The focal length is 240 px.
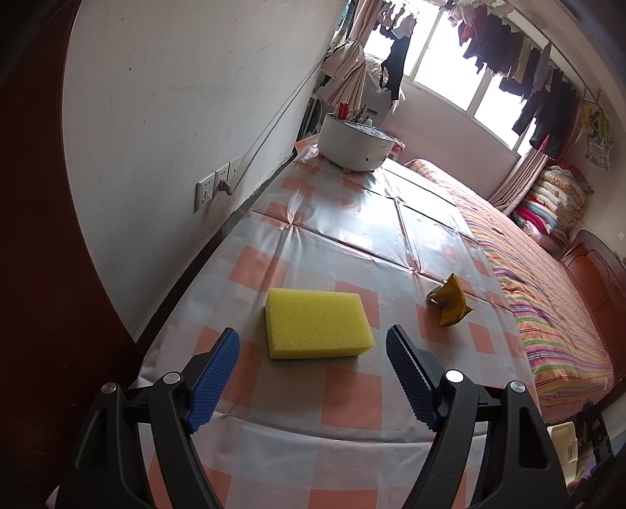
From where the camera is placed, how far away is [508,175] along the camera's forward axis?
2.072 metres

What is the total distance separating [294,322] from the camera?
0.187 metres

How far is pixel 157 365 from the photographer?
5.75 inches

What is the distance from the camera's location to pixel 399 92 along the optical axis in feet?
4.486

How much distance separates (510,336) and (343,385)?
1.216ft

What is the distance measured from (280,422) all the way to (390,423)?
0.322 ft

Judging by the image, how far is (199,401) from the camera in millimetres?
68

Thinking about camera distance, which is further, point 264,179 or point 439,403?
point 264,179

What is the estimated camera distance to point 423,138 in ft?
6.981

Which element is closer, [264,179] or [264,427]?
[264,427]

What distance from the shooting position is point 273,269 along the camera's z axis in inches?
10.24

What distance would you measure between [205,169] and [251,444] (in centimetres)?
59.3

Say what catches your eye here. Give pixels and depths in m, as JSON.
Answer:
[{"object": "crumpled yellow wrapper", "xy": [450, 305], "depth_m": 0.283}, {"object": "yellow sponge", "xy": [316, 322], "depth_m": 0.194}, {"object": "desk", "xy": [352, 399], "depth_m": 0.182}]

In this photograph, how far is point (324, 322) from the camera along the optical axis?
196 mm

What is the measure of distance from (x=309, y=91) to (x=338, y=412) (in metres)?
1.511

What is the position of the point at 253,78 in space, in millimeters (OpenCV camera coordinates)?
(-166, -525, 505)

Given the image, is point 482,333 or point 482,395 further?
point 482,333

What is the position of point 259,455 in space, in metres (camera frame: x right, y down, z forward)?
(-0.037, 0.133, 0.128)
